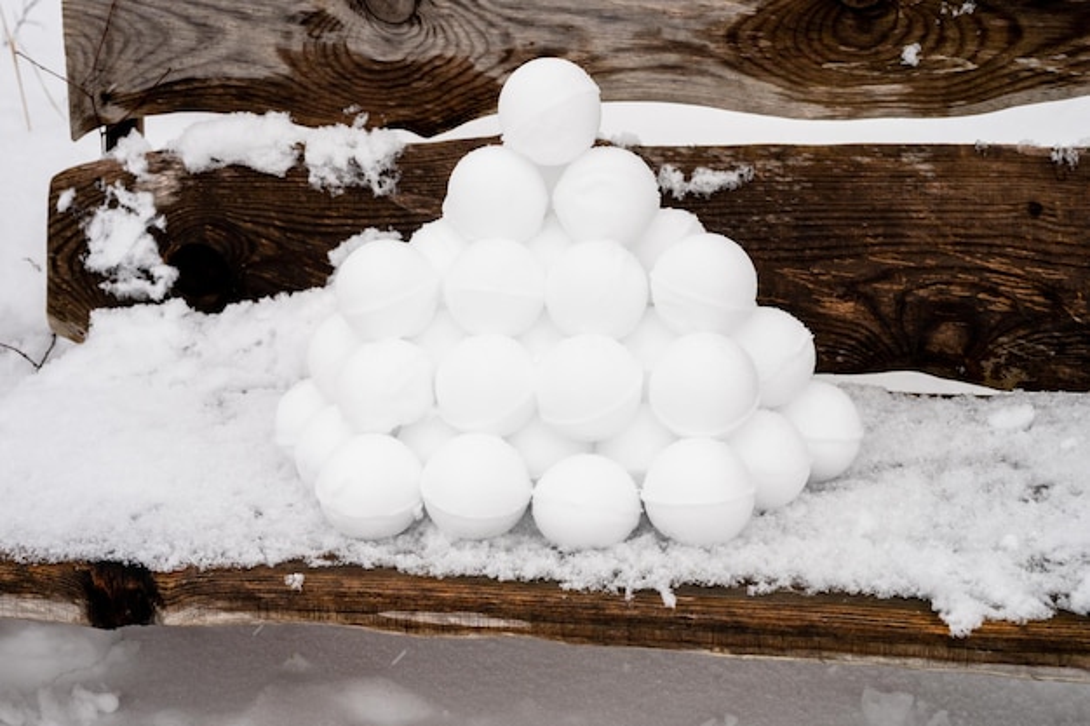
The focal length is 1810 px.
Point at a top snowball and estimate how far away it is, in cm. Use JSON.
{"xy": [549, 110], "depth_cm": 119.1}
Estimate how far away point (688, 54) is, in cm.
143.1
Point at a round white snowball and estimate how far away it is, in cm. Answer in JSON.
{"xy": [476, 486], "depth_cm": 115.2}
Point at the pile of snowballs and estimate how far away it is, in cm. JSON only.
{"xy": [558, 356], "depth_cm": 117.5}
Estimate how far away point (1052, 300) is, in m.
1.440
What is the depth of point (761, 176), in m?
1.451
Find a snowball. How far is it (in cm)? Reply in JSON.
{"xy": [704, 284], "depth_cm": 118.8}
